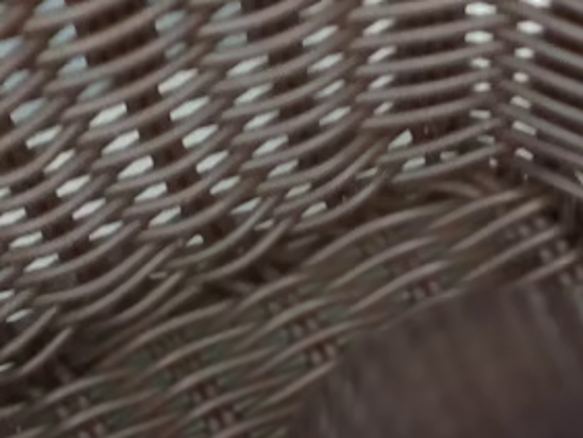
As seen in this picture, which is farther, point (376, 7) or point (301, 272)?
point (301, 272)

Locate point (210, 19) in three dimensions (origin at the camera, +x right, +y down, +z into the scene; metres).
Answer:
(-0.012, -0.029, 0.189)

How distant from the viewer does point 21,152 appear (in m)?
0.191

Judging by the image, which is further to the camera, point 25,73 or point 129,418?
point 129,418

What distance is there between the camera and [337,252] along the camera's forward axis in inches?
8.70

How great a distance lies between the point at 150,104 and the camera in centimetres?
19.6

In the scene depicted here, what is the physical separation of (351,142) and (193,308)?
0.040 meters

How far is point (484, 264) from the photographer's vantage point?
0.217m

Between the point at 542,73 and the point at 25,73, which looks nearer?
the point at 25,73

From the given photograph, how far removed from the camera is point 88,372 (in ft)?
0.715

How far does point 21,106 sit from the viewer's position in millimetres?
186

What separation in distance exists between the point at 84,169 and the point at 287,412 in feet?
0.174

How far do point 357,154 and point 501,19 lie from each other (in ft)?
0.113

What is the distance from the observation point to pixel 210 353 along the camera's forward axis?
8.51 inches

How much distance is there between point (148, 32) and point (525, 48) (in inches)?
2.41

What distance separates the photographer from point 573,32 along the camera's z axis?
0.195 meters

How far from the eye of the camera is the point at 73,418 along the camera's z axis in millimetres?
214

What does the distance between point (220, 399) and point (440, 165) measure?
5.7cm

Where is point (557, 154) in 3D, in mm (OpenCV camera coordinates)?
(44, -11, 215)

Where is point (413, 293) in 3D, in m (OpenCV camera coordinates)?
(0.021, 0.013, 0.216)
